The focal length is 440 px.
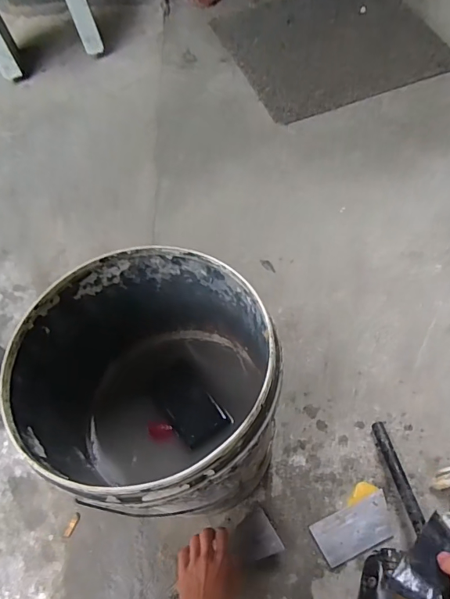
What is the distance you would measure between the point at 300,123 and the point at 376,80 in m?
0.27

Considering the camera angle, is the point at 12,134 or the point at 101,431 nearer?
the point at 101,431

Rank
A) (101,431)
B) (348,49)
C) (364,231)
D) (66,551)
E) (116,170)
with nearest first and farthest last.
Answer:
1. (101,431)
2. (66,551)
3. (364,231)
4. (116,170)
5. (348,49)

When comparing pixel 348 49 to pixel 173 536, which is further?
pixel 348 49

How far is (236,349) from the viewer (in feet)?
2.27

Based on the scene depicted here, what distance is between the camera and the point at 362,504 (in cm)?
67.5

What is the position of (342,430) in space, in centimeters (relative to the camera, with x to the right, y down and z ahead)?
(22.0, 24.5, 75.9)

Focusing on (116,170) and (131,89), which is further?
(131,89)

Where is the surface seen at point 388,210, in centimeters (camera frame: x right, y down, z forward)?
(37.6, -18.7, 102.4)

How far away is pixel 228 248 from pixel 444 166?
1.816 feet

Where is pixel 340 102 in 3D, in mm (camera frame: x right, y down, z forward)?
(308, -484, 1236)

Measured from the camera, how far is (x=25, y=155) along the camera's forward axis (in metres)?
1.24

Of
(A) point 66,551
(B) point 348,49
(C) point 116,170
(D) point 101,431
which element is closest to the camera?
(D) point 101,431

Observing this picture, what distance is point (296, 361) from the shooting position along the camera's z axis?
845 millimetres

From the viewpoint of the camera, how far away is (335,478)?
70.8 cm

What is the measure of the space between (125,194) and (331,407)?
70.3 centimetres

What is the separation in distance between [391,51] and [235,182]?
2.005ft

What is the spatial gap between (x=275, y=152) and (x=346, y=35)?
47.6cm

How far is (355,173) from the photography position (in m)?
1.09

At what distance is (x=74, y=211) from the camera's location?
1.11m

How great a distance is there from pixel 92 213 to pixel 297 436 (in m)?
0.70

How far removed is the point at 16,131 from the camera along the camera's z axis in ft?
4.25

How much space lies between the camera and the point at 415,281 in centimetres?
91.6
